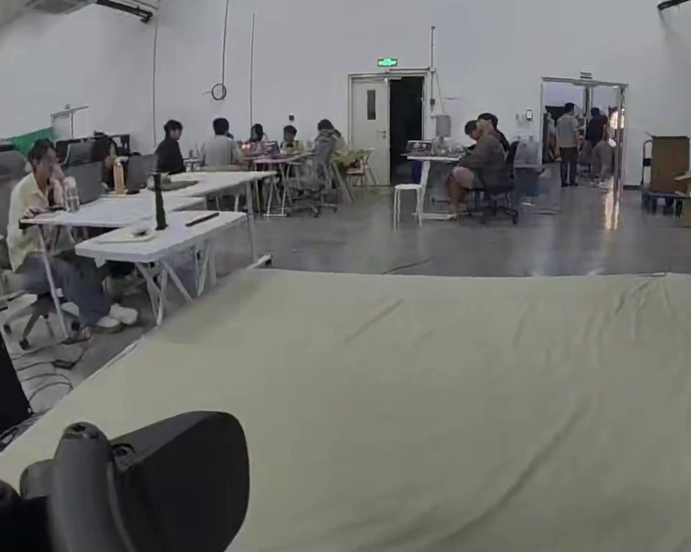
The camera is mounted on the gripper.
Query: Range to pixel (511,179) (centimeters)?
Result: 425.3 cm
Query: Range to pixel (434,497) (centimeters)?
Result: 60.6 cm
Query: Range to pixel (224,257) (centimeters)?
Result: 370.8 cm
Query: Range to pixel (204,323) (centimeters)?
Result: 129.5 cm
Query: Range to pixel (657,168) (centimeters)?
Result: 419.6 cm
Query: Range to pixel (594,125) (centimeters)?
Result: 602.8 cm
